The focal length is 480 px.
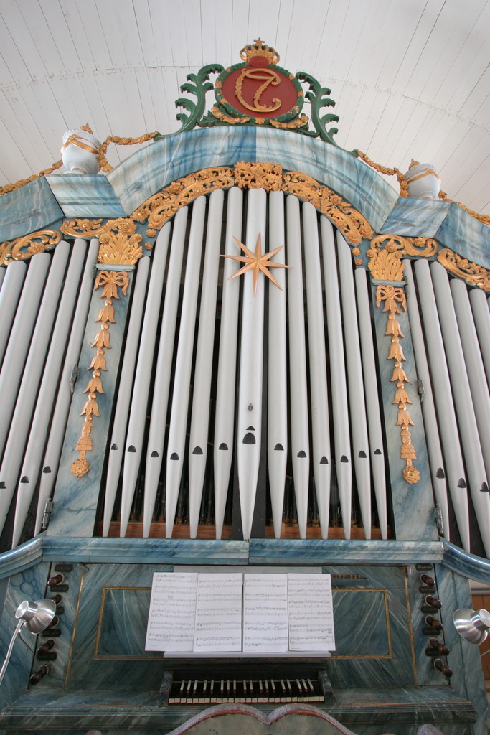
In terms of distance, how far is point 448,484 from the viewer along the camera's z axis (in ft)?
12.5

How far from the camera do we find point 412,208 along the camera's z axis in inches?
184

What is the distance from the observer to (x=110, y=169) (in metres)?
4.64

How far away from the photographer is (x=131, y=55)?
635 cm

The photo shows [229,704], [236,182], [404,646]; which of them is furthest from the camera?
[236,182]

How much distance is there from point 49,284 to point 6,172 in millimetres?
4036

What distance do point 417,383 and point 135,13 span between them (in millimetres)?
5620

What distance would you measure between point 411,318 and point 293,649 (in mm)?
2870

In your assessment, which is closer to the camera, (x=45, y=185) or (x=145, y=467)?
(x=145, y=467)

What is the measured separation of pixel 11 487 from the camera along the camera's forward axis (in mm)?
3484

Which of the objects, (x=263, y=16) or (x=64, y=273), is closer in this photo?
(x=64, y=273)

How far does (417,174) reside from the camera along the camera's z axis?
504cm

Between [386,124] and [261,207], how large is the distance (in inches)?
141

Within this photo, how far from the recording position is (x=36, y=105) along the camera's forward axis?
6.61m

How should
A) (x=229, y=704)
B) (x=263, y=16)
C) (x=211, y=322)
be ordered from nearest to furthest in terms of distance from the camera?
(x=229, y=704) → (x=211, y=322) → (x=263, y=16)

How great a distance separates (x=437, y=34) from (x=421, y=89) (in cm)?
66

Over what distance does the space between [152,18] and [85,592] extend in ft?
21.4

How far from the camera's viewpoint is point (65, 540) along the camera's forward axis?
3260 millimetres

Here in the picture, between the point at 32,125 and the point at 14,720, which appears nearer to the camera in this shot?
the point at 14,720

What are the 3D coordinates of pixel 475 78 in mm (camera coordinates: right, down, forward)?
(2991, -3750, 6277)

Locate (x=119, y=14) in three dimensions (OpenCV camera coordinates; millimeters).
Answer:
(-1554, -4365, 5984)

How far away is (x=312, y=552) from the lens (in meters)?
3.36

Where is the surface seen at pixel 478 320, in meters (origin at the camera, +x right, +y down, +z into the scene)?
(2.21, -0.45, 4.59)
